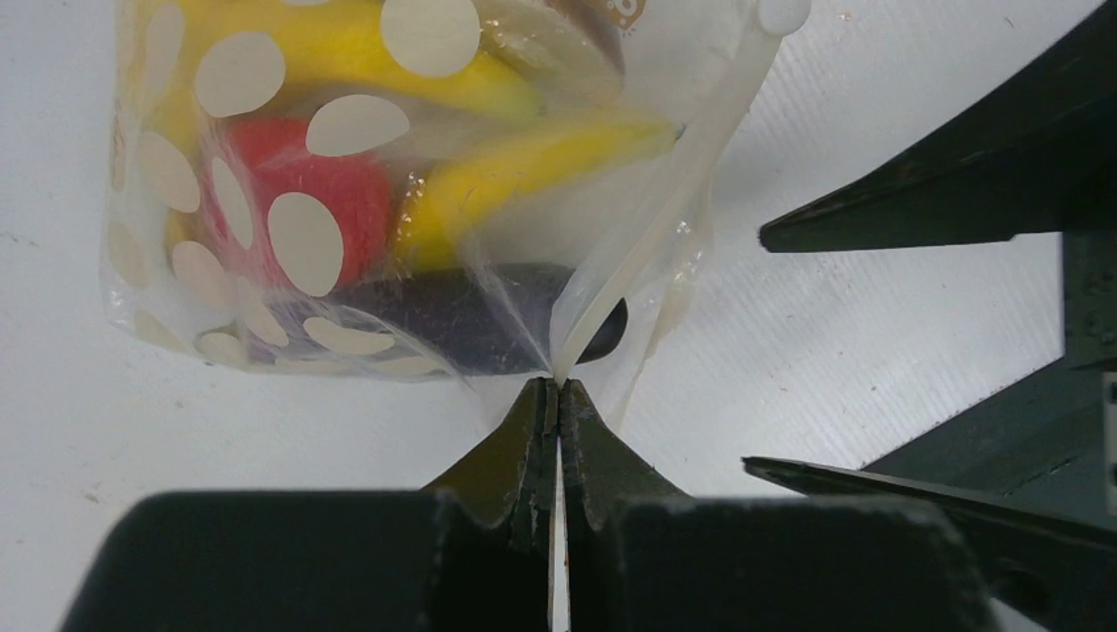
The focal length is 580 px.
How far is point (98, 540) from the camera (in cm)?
34.0
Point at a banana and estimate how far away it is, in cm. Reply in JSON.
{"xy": [544, 161], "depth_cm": 23.6}
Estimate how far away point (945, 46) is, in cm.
26.4
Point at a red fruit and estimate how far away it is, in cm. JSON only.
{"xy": [277, 170], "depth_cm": 22.9}
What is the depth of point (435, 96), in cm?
23.3
